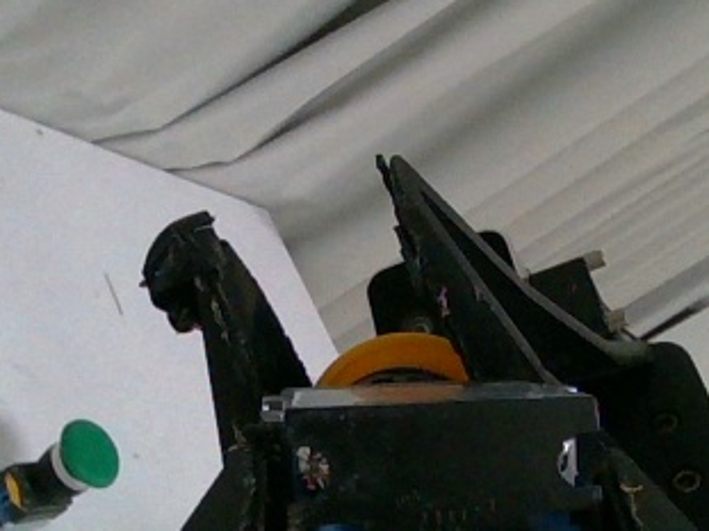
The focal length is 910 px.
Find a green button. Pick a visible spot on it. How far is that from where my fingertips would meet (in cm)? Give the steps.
Where the fingertips would meet: pixel (418, 446), depth: about 10.2 cm
Green button: pixel (87, 447), depth: about 46.2 cm
Forward = object depth - fingertip depth = 46.2 - 10.2 = 36.0 cm
Right of the fingertips: about -13.7 cm
Down from the fingertips: about 7.7 cm
Distance = sqrt(forward^2 + right^2 + down^2) = sqrt(36.0^2 + (-13.7)^2 + 7.7^2) = 39.3 cm
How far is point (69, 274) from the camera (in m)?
0.66
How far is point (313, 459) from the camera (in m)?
0.09
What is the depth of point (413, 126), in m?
0.95
